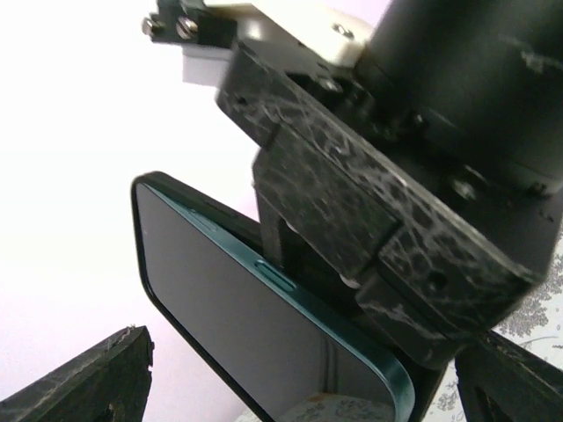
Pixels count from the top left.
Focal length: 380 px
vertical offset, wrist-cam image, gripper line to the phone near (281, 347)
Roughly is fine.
2 cm down
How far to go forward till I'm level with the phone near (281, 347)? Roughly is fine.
2 cm
